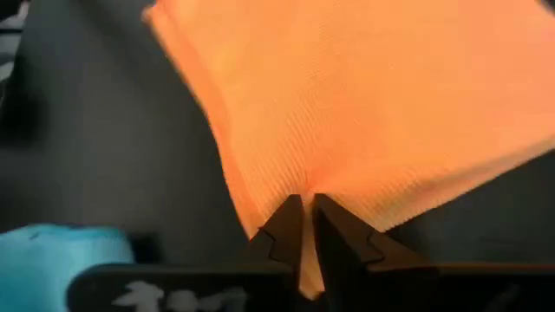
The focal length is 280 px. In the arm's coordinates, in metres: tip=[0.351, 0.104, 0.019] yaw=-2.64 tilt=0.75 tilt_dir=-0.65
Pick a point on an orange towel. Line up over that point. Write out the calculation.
Orange towel: at (373, 103)
Going straight down, the gripper lands at: (320, 212)
Offset right in the picture ≈ 0.028 m
Offset up in the picture ≈ 0.045 m
Picture right, in the arm's axes = (cos(yaw), sin(yaw)) = (cos(-2.64), sin(-2.64)) = (-0.877, -0.481)
Picture up, in the arm's axes = (-sin(yaw), cos(yaw)) = (0.481, -0.877)
Move = offset right × picture right + offset up × picture up = 0.028 × (-0.877, -0.481) + 0.045 × (0.481, -0.877) = (-0.003, -0.053) m
New position = tip + move = (0.351, 0.104) + (-0.003, -0.053) = (0.348, 0.051) m
Distance to move = √((-0.003)² + (-0.053)²) = 0.053 m
Lined up before the move (within 0.02 m)? 0.053 ≥ 0.02, so no
